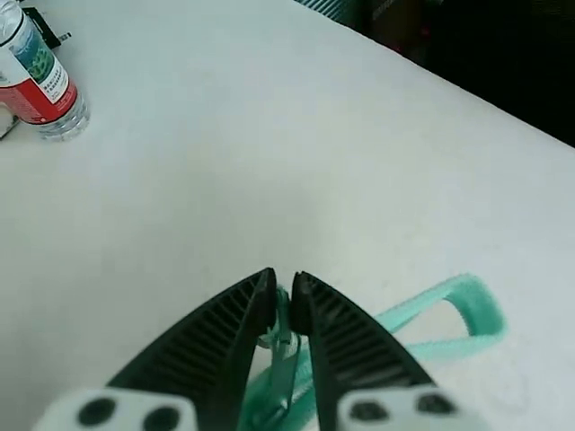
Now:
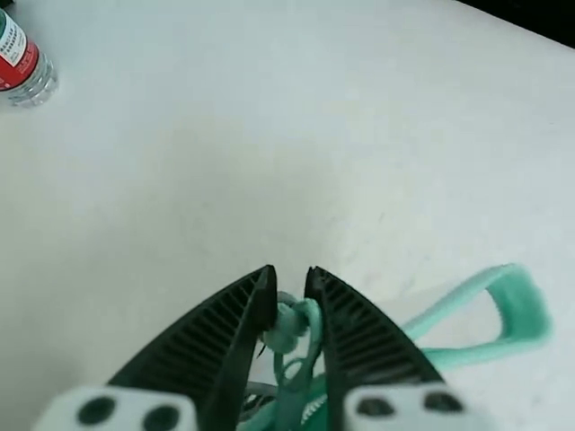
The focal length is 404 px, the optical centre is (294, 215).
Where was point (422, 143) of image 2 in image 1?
[423, 216]
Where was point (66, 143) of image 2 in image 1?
[90, 178]
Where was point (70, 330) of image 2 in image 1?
[65, 362]
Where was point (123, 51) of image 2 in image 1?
[155, 101]
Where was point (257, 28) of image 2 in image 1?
[281, 95]
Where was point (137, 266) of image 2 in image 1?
[140, 304]
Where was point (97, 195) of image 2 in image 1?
[112, 231]
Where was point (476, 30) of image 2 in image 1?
[478, 119]
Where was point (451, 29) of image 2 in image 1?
[456, 116]
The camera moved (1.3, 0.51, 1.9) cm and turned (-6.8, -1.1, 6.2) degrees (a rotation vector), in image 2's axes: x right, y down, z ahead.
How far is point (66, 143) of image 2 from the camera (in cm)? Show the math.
Match in image 1: (90, 178)
Lens distortion: small
Without the rotation = (90, 178) rotated by (6.8, 1.1, -6.2) degrees = (91, 152)
Shift in x = 91 − 66 = 25 px
Pixels from centre = 91 − 294 = -203 px
Depth = (focal length × move right − pixels from centre × move ahead) / shift = (404 × 1.3 − (-203) × 1.9) / 25 = (525.2 − (-385.7)) / 25 = 910.9 / 25 = 36.4 cm
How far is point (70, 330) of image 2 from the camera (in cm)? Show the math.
Match in image 1: (65, 362)
Lens distortion: small
Without the rotation = (65, 362) rotated by (6.8, 1.1, -6.2) degrees = (97, 331)
Shift in x = 97 − 70 = 27 px
Pixels from centre = 97 − 294 = -197 px
Depth = (focal length × move right − pixels from centre × move ahead) / shift = (404 × 1.3 − (-197) × 1.9) / 27 = (525.2 − (-374.3)) / 27 = 899.5 / 27 = 33.3 cm
